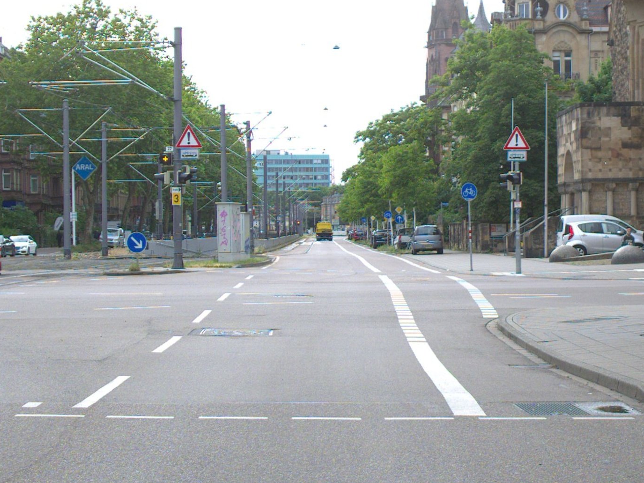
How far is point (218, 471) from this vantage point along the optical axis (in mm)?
9676

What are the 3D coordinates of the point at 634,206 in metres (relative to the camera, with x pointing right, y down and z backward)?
(14.08, -1.57, -72.12)

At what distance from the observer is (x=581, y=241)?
64.1 meters

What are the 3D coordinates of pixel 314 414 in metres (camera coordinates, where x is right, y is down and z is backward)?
(-0.06, 1.36, -12.70)

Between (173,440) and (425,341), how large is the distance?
10.9m

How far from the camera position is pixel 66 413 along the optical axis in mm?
12550

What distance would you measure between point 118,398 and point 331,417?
2.37m

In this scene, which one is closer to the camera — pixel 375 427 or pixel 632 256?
pixel 375 427

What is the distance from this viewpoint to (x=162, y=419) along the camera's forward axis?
12277mm

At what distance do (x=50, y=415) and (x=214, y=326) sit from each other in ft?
36.7

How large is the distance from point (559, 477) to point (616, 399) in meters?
4.74

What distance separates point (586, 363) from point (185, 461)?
820 cm

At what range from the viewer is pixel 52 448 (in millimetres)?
10528

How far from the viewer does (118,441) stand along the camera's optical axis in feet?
35.9

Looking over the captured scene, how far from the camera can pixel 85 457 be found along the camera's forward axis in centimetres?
1014

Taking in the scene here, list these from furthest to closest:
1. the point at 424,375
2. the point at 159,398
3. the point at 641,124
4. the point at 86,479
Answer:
the point at 641,124 > the point at 424,375 > the point at 159,398 > the point at 86,479

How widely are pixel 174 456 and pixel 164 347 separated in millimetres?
9299

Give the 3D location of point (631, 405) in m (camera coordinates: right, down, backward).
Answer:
(2.55, 1.35, -13.23)

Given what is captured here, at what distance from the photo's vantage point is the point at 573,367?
17804 millimetres

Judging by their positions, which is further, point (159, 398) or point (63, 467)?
point (159, 398)

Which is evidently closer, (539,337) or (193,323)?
(539,337)

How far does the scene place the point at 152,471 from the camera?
9622 millimetres

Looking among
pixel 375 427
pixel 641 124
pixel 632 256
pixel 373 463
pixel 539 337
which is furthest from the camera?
pixel 641 124
